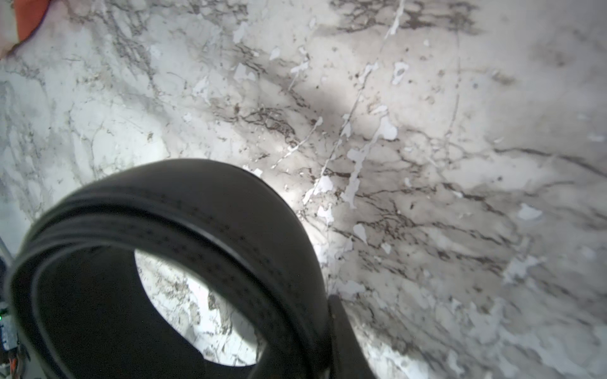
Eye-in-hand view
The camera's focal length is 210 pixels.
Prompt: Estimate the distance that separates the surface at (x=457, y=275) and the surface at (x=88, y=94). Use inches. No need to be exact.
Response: The actual distance between the surface at (x=457, y=275) and the surface at (x=88, y=94) is close to 12 in.

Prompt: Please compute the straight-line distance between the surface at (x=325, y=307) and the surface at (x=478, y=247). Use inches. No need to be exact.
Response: In the real scene, the surface at (x=325, y=307) and the surface at (x=478, y=247) are separated by 3 in, point to point.

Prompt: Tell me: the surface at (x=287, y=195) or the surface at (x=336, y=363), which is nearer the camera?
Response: Of the surface at (x=287, y=195) and the surface at (x=336, y=363), nearest the camera position is the surface at (x=336, y=363).

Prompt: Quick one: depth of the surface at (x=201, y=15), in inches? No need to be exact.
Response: The z-distance from the camera to the surface at (x=201, y=15) is 6 in.

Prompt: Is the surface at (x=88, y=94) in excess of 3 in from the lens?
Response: yes

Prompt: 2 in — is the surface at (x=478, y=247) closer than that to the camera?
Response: no

